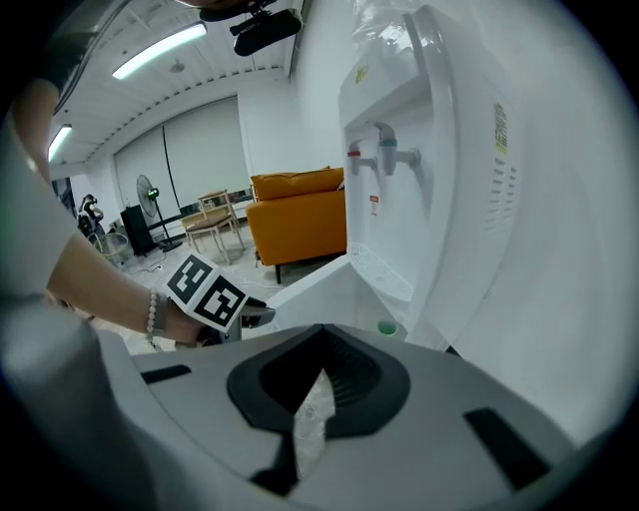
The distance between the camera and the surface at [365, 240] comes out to 38 cm.
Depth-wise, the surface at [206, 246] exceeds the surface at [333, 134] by 82 cm.
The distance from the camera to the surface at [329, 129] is 105 cm.
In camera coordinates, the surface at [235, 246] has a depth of 169 cm.
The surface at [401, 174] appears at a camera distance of 21 cm.
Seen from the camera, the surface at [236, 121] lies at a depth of 206 cm.
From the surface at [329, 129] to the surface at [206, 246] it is 212 cm.
